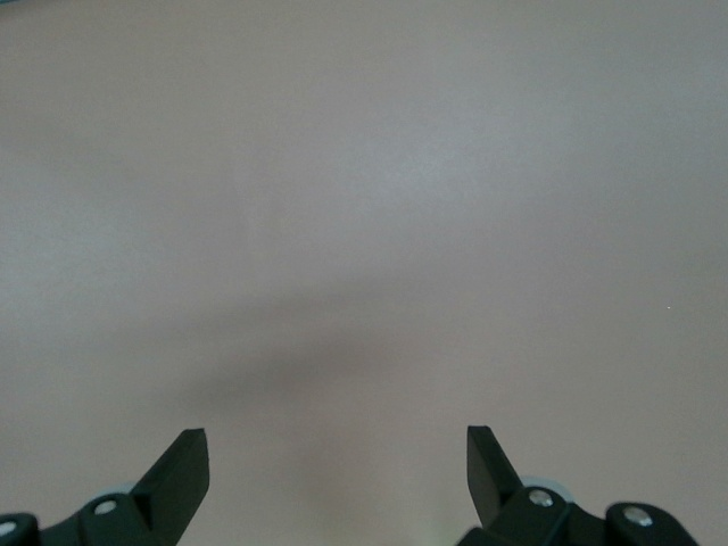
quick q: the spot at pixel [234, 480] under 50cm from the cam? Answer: Nope.
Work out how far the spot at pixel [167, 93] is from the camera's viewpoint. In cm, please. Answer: About 59.0cm.
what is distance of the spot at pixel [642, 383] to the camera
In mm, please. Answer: About 636mm.
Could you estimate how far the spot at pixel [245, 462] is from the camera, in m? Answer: About 0.664m.
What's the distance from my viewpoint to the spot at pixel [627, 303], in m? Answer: About 0.619m.
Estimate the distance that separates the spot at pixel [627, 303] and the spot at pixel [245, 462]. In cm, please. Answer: About 60.7cm.
